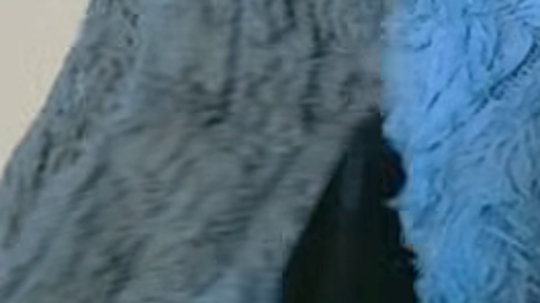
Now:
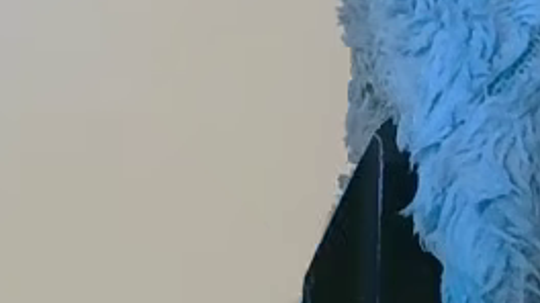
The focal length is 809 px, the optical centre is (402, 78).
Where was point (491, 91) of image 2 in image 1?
moved
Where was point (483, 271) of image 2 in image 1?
moved
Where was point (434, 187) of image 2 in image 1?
moved
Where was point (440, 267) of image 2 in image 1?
on the gripper
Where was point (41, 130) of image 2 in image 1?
out of view
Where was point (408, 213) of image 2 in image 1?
on the gripper
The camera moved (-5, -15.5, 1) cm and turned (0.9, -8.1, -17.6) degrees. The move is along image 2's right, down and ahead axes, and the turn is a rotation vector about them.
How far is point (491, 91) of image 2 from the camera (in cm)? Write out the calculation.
Same point in image 1: it moved, so can't triangulate
Estimated depth ≈ 9.0 cm
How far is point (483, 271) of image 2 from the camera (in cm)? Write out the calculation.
Same point in image 1: it moved, so can't triangulate
Estimated depth ≈ 8.1 cm
